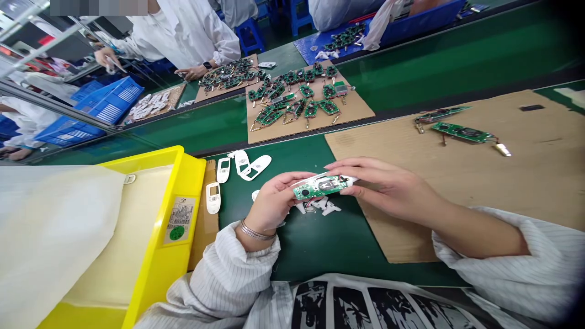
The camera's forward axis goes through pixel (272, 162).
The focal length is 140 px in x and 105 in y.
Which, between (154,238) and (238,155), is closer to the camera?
(154,238)

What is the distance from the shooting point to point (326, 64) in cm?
46.1

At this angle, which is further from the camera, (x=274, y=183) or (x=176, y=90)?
(x=176, y=90)

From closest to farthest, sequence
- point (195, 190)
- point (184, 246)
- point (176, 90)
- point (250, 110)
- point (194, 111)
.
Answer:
1. point (184, 246)
2. point (195, 190)
3. point (250, 110)
4. point (176, 90)
5. point (194, 111)

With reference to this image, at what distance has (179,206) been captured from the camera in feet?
0.974

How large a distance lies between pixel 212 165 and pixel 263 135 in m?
0.183

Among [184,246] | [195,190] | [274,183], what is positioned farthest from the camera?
[195,190]

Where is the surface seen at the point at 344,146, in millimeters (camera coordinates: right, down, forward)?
(155, -46, 306)

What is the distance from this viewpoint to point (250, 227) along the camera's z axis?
0.202 metres

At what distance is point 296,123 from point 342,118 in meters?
0.111

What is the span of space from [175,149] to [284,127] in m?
0.275

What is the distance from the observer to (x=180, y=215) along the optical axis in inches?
11.55

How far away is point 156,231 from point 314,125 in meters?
0.417

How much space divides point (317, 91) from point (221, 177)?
42.2 cm

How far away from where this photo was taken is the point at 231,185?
0.353m

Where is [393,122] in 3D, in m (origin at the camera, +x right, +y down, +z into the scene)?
(0.260, -0.116, 0.308)

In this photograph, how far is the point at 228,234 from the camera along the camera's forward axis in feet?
0.658

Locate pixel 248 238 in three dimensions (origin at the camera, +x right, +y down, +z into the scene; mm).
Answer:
(-35, 145, 204)

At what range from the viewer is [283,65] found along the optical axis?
0.576m

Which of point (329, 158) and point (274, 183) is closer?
point (274, 183)

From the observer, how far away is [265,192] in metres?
0.219

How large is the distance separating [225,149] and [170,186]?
192mm

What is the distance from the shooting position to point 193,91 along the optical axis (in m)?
0.887
